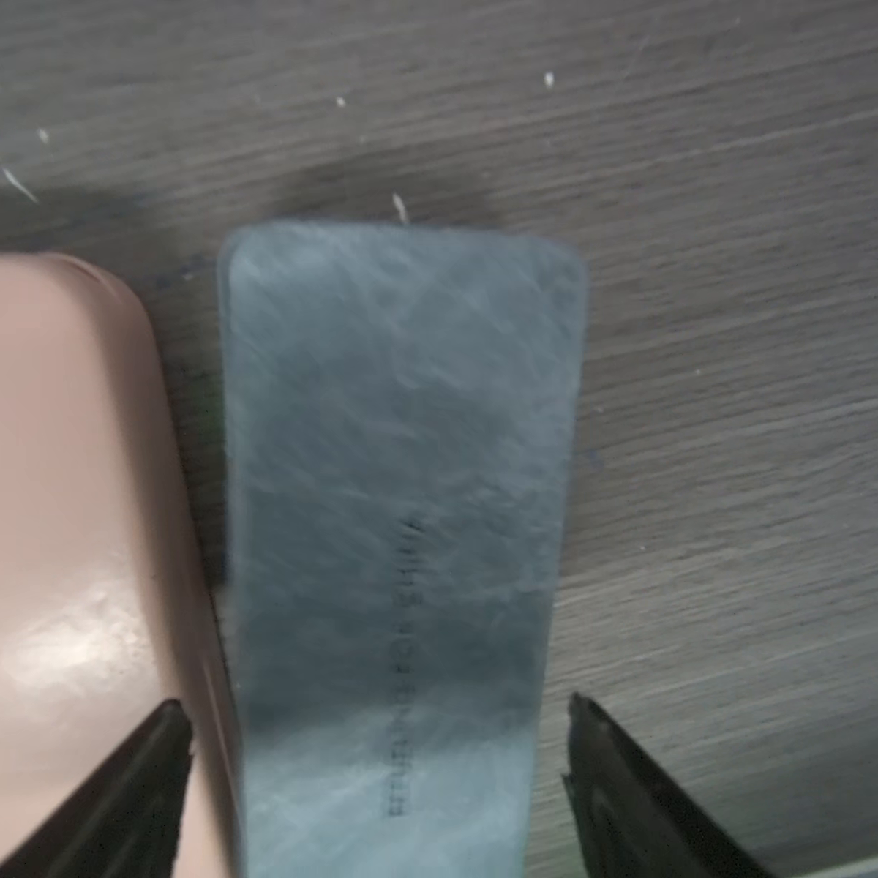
**how do i move the hand so it points straight at the closed blue-grey case at (396, 494), left/right and up/down
Give it in inches.**
0.0 left, then 1.6 up

